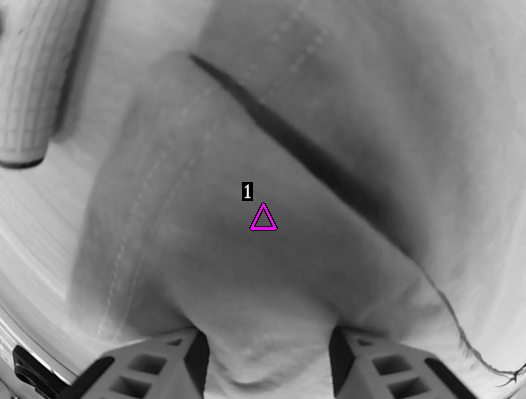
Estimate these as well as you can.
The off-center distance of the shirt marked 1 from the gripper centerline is 0.3 cm to the left.
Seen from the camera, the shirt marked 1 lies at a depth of 7.0 cm.
